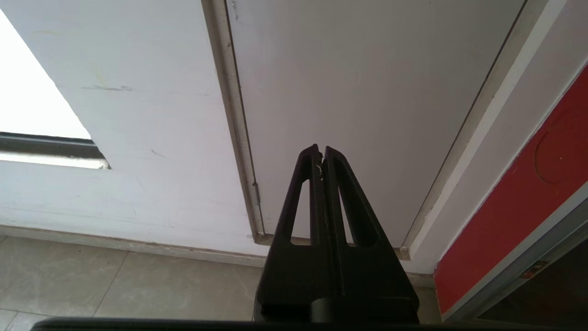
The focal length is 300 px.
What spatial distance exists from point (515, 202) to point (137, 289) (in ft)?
4.10

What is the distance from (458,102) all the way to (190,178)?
69.5 cm

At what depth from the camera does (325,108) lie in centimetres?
65.8

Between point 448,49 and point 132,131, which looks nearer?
point 448,49

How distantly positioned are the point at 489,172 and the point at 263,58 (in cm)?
56.3

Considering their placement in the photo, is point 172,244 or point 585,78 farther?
point 172,244

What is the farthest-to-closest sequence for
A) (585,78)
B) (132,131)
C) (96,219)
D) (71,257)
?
(71,257) → (96,219) → (132,131) → (585,78)

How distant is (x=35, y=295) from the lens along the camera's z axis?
1.14m

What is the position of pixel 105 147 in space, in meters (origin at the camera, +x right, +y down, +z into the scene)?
(-0.500, -0.057, 0.798)

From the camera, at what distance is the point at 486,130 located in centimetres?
60.7

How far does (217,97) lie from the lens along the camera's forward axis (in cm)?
63.8

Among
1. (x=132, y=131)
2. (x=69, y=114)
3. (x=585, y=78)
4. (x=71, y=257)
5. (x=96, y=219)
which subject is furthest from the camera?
(x=71, y=257)

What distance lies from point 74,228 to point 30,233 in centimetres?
26.0

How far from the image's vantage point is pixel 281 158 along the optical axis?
2.603 feet

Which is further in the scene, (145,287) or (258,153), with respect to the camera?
(145,287)

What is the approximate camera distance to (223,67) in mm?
613

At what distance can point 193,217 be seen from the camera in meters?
1.01

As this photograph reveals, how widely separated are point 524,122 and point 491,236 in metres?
0.28

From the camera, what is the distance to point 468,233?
0.80 m

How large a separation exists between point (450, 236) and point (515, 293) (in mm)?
203

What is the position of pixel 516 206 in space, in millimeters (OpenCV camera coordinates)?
(469, 80, 618)

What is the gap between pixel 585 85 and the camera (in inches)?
18.92

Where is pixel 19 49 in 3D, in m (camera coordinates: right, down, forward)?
(-0.626, -0.274, 0.688)
